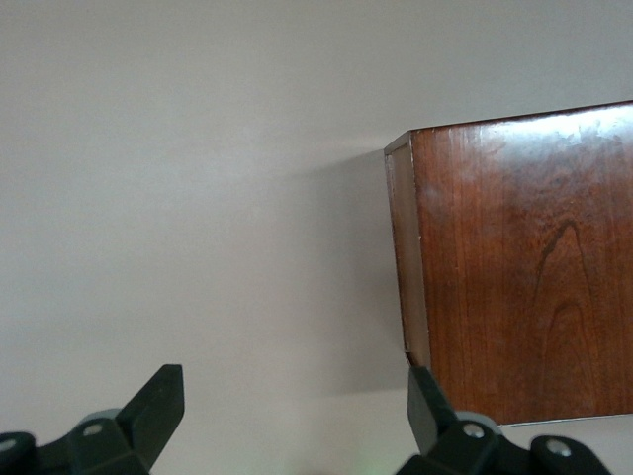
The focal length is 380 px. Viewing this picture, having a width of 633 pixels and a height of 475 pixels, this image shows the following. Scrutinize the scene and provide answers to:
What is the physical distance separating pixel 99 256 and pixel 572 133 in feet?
2.295

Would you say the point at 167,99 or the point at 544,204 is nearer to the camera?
the point at 544,204

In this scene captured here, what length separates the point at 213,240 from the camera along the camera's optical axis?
63.8 centimetres

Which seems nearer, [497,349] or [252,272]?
[497,349]

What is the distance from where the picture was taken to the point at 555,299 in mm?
413

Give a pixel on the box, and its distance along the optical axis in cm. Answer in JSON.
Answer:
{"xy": [514, 268], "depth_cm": 41.1}

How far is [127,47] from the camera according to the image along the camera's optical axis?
1.961 feet

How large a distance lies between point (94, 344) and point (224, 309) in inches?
9.68

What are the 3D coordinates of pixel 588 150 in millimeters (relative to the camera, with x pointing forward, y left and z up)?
(390, -277, 93)

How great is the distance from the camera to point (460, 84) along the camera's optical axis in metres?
0.585

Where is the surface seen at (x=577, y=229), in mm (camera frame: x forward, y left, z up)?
(402, -272, 13)

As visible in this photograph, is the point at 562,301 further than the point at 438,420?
Yes

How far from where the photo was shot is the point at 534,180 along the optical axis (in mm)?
397

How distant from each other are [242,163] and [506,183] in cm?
39.2

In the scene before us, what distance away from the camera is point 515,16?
568 mm

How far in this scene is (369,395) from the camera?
0.664 m

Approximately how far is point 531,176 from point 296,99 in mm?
362

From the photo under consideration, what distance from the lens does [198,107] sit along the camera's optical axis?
1.990 ft
